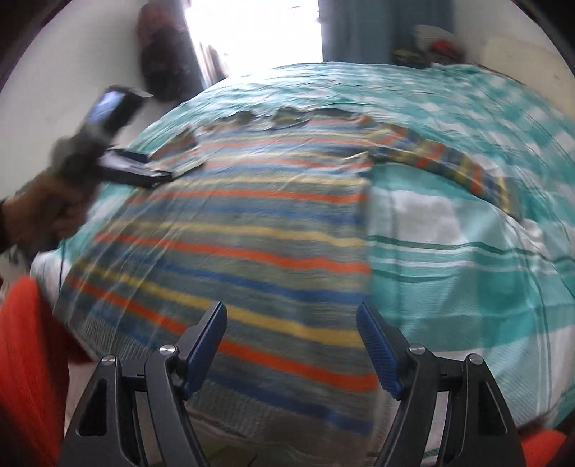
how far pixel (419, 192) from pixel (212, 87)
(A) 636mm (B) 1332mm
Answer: B
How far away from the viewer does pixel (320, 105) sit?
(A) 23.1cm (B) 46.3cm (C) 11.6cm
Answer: B
